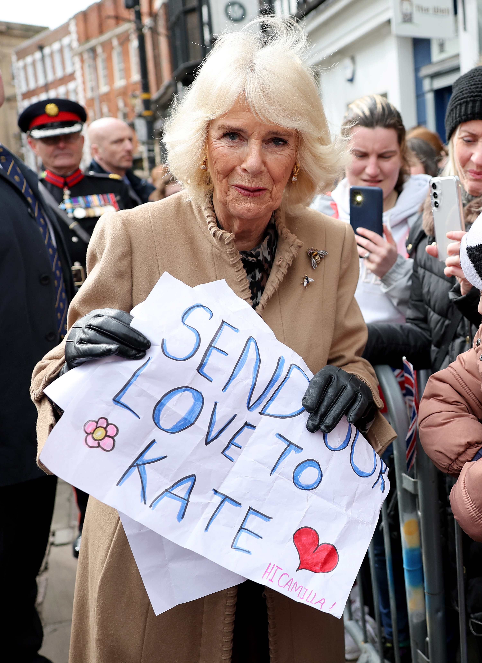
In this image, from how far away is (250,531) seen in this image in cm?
137

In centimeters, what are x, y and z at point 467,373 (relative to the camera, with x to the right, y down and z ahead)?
(60, 11, 158)

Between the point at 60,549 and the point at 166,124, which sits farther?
the point at 60,549

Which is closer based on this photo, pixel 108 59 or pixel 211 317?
pixel 211 317

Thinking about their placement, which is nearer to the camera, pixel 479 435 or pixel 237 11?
pixel 479 435

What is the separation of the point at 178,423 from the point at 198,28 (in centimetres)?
1388

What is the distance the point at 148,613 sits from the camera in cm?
161

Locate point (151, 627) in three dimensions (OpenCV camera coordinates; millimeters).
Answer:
(-240, 799, 1608)

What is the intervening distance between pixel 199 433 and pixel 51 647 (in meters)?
2.05

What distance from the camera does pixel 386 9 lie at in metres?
8.65

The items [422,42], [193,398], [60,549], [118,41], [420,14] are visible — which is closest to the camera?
[193,398]

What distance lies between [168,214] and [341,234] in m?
0.54

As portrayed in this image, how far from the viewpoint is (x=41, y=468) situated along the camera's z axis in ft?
4.99

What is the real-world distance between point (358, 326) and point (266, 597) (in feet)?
2.65

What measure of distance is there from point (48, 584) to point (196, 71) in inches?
113

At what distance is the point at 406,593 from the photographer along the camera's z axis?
202cm

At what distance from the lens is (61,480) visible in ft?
16.6

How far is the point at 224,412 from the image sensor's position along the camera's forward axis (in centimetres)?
142

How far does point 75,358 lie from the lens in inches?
54.0

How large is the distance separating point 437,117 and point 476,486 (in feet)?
27.3

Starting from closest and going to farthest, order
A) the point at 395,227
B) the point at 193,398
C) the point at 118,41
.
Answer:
the point at 193,398 < the point at 395,227 < the point at 118,41

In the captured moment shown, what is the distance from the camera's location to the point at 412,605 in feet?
6.22

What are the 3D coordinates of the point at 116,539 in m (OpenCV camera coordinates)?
(-0.34, 0.56, 1.61)
